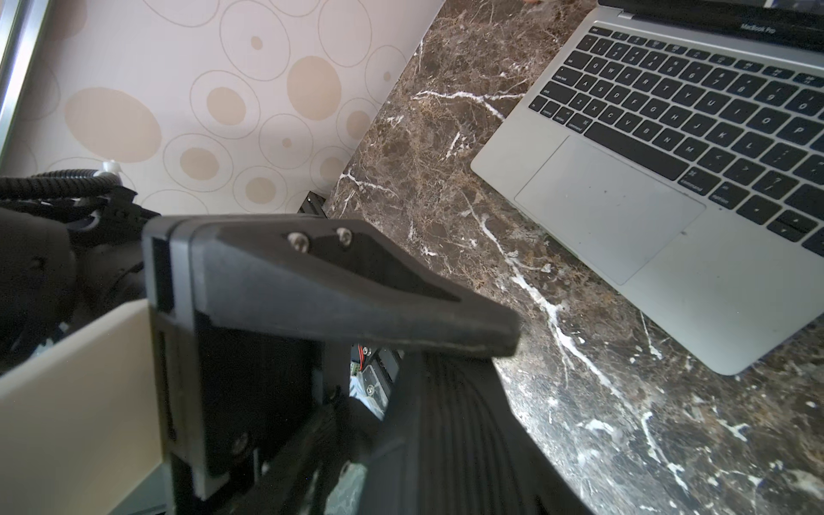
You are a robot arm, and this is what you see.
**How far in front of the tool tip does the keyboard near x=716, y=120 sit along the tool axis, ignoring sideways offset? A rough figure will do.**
Something like 20 centimetres.

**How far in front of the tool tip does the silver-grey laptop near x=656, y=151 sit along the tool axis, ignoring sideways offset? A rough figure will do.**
Something like 21 centimetres.

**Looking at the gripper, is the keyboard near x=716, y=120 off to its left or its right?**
Right, that's it.

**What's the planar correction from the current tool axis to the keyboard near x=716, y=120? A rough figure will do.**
The alignment correction needed for the keyboard near x=716, y=120 in the gripper frame is 25 centimetres to the right and 8 centimetres up.

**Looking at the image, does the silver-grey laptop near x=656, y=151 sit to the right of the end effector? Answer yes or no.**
yes

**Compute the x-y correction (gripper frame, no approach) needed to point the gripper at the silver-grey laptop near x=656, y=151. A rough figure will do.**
Move the gripper 22 centimetres to the right and 5 centimetres up.

